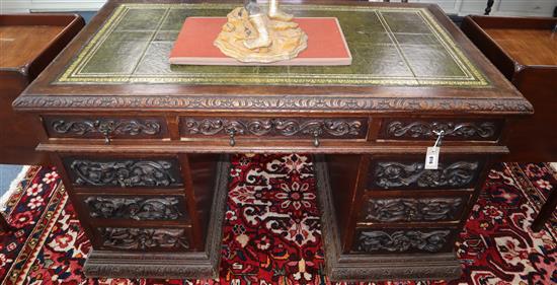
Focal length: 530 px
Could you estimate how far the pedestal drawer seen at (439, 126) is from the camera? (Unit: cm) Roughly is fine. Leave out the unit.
126
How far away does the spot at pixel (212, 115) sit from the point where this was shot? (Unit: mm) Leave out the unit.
1222
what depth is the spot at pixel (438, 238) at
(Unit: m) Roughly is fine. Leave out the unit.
1.54
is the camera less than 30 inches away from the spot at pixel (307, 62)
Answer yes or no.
No
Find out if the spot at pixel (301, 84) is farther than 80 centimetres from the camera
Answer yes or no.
Yes
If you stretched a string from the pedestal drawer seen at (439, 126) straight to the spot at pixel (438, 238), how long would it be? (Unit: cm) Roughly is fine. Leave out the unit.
43
